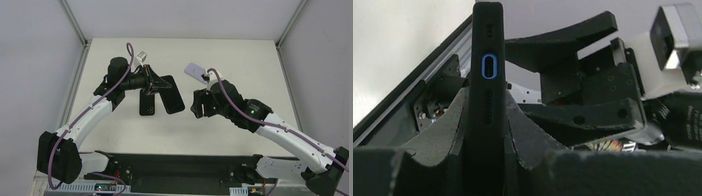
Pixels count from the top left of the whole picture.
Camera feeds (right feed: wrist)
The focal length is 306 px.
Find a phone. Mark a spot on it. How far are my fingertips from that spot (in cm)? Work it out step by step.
Where the fingertips would meet: pixel (485, 93), depth ≈ 14.9 cm
Phone: pixel (487, 46), depth ≈ 10.9 cm
Forward = object depth - fingertip depth = 10.9 - 14.9 = -4.0 cm
Right of the fingertips ≈ 0.1 cm
Down from the fingertips ≈ -2.1 cm
Straight-line distance = √(forward² + right² + down²) = √((-4.0)² + 0.1² + (-2.1)²) = 4.5 cm
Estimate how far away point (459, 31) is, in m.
0.738
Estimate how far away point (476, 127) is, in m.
0.094
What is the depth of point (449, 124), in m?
0.096
